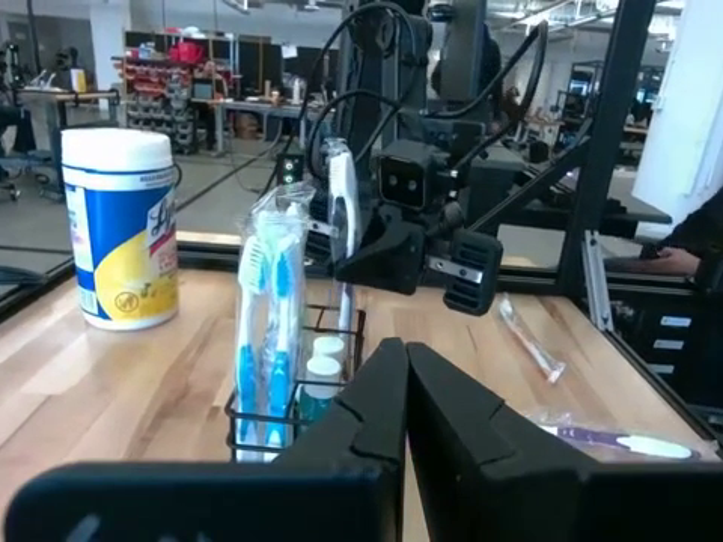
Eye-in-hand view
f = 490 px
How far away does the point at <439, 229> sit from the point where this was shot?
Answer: 38.8 cm.
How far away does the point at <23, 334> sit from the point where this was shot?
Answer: 51.7 cm.
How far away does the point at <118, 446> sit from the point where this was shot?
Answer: 37.9 cm.
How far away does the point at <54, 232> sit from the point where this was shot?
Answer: 320.9 cm.
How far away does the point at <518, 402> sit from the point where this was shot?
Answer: 47.7 cm.
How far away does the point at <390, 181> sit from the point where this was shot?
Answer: 38.1 cm.
